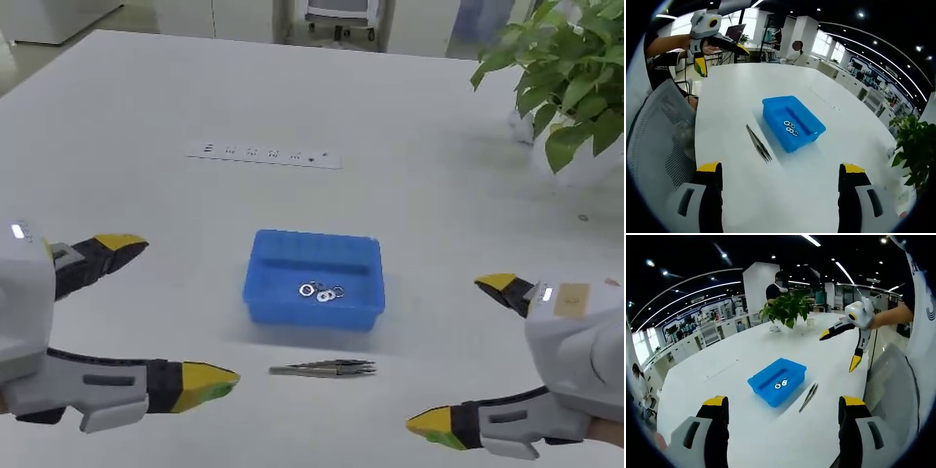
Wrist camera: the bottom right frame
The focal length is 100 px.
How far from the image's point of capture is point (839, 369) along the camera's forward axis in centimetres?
36.6

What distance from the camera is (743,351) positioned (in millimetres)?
627

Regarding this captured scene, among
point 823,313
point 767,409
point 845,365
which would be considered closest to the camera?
point 767,409

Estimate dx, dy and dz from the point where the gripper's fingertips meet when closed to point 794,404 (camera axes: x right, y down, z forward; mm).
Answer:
(31, 94, 155)

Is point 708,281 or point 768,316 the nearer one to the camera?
point 768,316

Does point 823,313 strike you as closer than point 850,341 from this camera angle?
No

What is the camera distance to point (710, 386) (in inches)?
14.11

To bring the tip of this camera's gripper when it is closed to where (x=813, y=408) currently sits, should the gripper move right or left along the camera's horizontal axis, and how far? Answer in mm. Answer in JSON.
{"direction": "right", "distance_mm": 81}

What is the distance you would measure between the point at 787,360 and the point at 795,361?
0.086 metres

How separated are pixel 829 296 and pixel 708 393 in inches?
280.51

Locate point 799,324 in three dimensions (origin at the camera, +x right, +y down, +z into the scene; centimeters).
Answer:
(17.2, -28.5, 102.2)

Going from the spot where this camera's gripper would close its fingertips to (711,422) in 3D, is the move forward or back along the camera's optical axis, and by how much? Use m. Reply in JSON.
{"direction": "back", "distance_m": 0.065}

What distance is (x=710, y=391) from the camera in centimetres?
33.2

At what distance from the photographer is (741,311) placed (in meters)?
3.276

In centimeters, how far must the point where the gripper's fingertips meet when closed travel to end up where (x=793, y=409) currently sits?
17.7

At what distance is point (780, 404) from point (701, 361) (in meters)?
0.687

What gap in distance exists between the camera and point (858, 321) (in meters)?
0.202

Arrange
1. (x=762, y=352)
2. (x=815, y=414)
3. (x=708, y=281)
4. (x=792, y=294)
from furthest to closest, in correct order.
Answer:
(x=708, y=281)
(x=792, y=294)
(x=762, y=352)
(x=815, y=414)

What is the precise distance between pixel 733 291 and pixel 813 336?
17.385 feet

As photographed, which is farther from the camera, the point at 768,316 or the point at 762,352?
the point at 768,316

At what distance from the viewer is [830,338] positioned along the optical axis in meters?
0.636

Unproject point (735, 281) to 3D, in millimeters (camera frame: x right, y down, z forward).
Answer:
(-2240, -3354, 3620)

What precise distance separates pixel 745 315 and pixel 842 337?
9.803 feet

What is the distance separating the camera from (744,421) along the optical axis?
22.8 cm

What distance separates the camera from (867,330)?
21.2 centimetres

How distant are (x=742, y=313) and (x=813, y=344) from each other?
3479 millimetres

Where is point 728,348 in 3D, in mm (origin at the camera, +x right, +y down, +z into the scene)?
(-416, -26, 705)
